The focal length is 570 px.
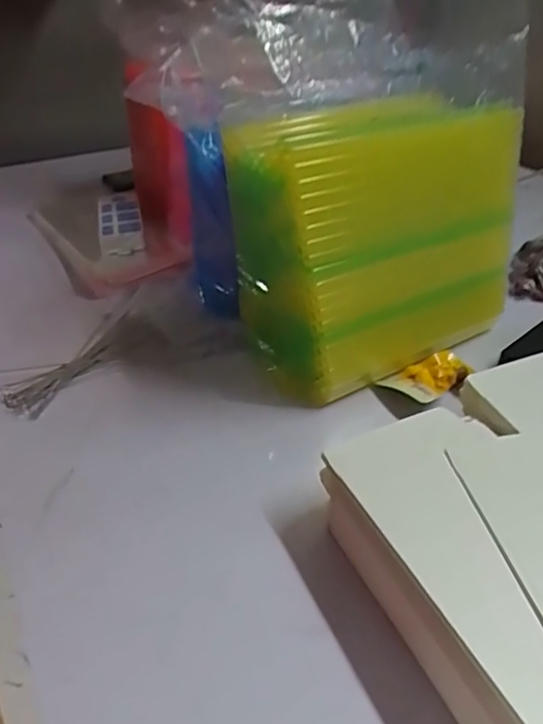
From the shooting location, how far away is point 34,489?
50.5cm

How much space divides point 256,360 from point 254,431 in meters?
0.098

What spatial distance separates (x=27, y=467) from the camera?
0.527 metres

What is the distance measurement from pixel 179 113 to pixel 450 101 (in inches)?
10.87

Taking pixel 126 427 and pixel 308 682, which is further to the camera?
pixel 126 427

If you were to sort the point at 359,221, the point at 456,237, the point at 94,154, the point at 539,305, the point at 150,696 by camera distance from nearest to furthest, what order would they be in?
1. the point at 150,696
2. the point at 359,221
3. the point at 456,237
4. the point at 539,305
5. the point at 94,154

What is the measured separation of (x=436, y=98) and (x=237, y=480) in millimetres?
400

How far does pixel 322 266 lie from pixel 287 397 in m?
0.154

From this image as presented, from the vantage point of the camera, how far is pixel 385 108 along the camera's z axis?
1.672 feet

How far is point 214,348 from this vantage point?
67.7 cm

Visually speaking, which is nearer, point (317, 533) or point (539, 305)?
point (317, 533)

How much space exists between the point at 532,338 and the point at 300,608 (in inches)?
17.01

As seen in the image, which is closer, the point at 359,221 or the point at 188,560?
the point at 188,560

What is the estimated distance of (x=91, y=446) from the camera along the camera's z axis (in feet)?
1.804

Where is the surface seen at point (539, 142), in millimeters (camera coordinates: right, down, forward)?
(524, -430, 1107)

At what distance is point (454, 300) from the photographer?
0.628 m

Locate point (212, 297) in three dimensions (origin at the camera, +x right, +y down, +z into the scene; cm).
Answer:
(-7.6, -8.2, 72.3)

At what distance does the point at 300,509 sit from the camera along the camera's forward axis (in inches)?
19.27

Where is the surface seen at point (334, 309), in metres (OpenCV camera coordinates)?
(0.060, -0.051, 0.543)

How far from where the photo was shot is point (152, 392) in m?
0.630

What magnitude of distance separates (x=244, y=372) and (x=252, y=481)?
0.160 m

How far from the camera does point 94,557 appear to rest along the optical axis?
45.5 centimetres

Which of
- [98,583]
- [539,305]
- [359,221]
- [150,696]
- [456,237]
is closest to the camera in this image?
[150,696]
